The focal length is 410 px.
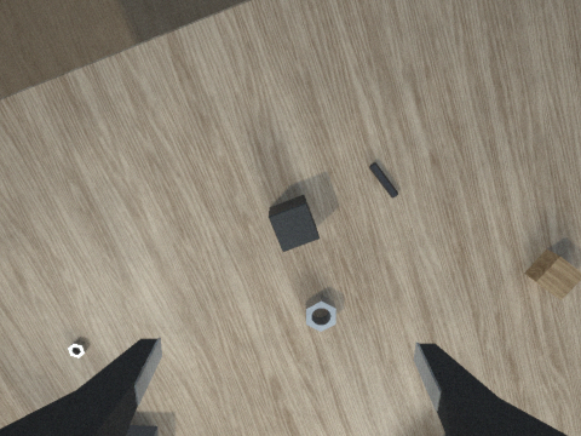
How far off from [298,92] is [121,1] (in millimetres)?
851

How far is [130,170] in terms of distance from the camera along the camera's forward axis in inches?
16.25

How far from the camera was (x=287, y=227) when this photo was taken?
39.2 cm

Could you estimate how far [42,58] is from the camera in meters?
1.038

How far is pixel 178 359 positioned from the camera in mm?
473

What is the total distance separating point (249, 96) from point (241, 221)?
0.126 meters

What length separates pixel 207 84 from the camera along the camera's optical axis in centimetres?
39.2

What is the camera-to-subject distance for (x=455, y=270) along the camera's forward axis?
1.477 feet

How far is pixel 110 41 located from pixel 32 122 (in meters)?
0.752

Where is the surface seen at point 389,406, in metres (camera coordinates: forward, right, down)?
(0.496, 0.119, 0.228)

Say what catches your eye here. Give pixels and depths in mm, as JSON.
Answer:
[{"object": "nut", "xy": [320, 321], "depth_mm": 453}, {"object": "block", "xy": [293, 223], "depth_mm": 391}]

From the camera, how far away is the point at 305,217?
0.390 metres

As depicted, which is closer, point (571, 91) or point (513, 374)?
point (571, 91)

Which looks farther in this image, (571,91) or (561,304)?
(561,304)

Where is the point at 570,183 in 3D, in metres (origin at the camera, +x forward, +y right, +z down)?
(0.427, 0.290, -0.036)

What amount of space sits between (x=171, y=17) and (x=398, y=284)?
2.978 feet

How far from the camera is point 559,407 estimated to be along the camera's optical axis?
1.647 feet

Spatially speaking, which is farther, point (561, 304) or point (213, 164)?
point (561, 304)
